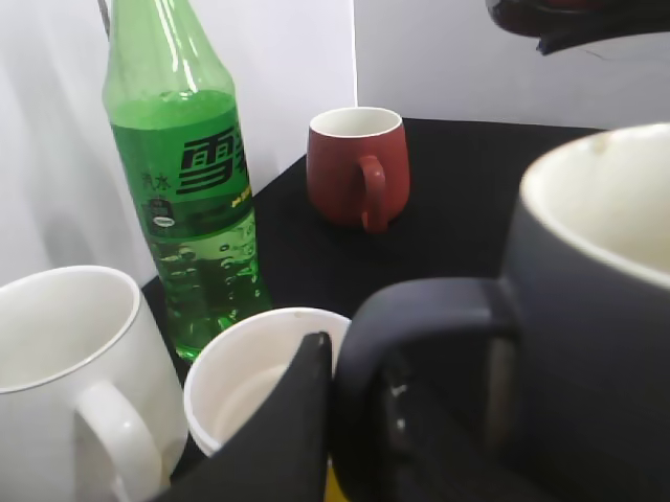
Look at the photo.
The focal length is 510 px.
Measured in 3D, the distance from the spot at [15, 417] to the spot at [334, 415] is 0.153m.
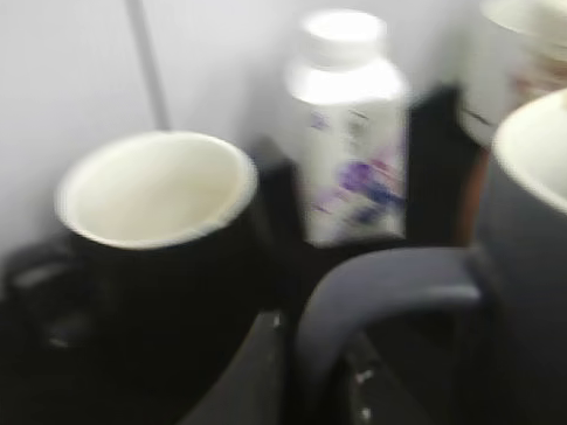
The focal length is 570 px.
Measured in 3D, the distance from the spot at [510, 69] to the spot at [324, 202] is 0.151m.
